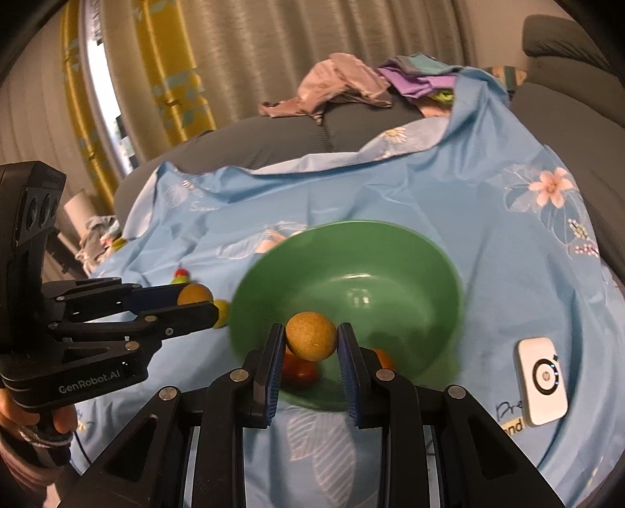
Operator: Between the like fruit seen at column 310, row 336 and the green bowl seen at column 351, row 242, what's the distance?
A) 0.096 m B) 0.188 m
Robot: B
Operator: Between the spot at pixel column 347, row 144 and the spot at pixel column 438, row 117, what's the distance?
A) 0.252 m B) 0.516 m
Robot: A
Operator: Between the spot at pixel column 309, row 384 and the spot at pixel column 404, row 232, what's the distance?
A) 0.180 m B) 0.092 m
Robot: A
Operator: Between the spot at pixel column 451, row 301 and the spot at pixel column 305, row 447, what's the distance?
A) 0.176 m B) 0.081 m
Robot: A
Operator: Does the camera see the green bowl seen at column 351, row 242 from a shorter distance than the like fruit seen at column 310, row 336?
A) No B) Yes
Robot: A
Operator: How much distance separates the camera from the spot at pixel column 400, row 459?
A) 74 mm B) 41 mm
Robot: B
